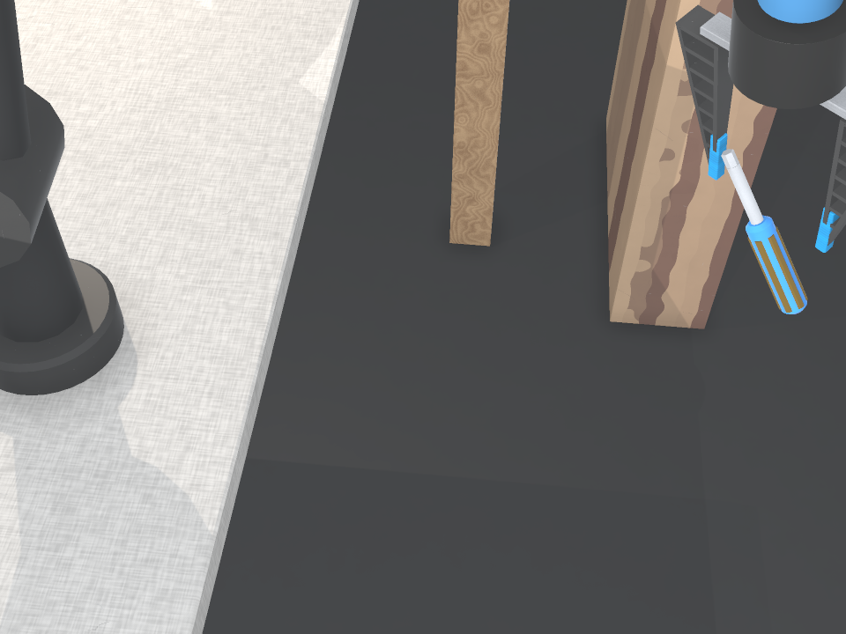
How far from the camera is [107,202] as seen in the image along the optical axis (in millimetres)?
872

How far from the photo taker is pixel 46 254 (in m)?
0.687

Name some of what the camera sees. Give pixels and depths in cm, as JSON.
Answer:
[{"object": "screwdriver", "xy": [768, 245], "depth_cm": 68.8}]

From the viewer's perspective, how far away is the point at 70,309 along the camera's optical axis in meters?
0.733

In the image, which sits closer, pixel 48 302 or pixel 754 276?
pixel 48 302

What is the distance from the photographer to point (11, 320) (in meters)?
0.712

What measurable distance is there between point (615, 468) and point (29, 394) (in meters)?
1.138

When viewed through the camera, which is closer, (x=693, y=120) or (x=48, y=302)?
(x=48, y=302)

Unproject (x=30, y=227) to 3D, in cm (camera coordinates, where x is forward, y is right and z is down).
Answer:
(62.7, -23.4, -5.3)

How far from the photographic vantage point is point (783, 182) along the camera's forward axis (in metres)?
2.138

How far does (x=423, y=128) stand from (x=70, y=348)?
1592 mm

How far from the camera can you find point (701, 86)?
0.634m

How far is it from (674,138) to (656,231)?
19.3 cm

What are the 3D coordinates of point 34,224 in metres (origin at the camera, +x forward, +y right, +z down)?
(0.637, -0.236, -0.056)

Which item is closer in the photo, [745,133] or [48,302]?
[48,302]

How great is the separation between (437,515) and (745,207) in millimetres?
1045

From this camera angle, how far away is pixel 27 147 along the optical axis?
2.079 ft

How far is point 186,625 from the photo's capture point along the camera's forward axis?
0.634m
